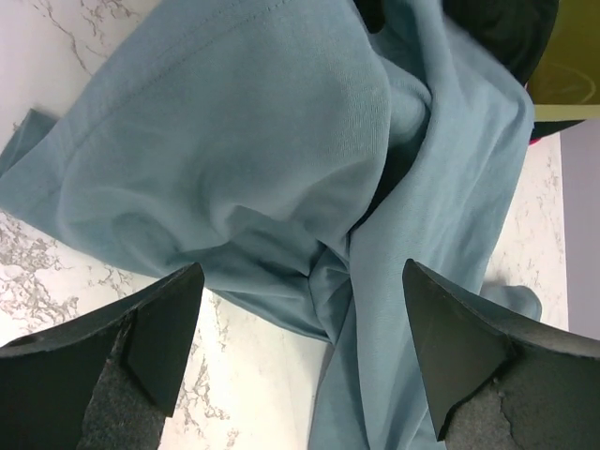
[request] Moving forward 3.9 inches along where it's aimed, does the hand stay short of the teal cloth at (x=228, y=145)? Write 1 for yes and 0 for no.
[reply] 0
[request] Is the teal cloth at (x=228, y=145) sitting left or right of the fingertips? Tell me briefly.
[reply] To reach the teal cloth at (x=228, y=145), the hand has to go left.
